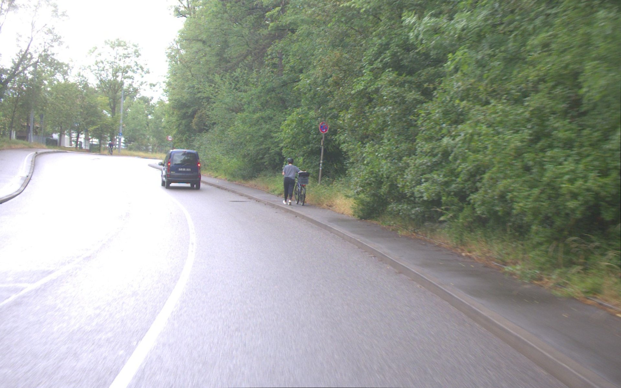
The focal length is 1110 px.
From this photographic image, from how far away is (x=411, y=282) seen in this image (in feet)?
48.7

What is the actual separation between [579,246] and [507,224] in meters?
4.36

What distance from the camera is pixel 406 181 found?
23118mm

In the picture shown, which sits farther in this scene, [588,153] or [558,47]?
[558,47]

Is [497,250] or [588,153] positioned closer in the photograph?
[588,153]

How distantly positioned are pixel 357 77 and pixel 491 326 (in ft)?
54.4

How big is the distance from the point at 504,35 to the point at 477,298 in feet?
18.3

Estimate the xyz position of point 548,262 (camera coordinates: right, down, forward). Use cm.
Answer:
(316, 94, 1459)

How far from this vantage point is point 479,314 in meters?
11.5

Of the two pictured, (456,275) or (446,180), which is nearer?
(456,275)

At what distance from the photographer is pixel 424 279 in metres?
15.2

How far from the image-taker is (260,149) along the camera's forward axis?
5297cm

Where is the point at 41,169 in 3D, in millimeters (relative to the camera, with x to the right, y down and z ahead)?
(-14103, -1076, 58610)

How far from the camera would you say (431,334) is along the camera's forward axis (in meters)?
10.3

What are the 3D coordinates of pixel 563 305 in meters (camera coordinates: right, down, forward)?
(2.67, 1.20, 11.61)

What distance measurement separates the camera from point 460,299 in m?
12.6

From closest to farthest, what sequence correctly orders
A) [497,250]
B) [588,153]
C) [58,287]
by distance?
[588,153]
[58,287]
[497,250]

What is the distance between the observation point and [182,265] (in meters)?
17.1

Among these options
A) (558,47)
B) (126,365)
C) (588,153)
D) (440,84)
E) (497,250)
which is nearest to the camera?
(126,365)

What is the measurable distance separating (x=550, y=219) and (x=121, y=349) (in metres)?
7.18

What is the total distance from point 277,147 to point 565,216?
35316 mm

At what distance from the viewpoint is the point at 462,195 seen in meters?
19.6

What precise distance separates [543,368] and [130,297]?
587cm
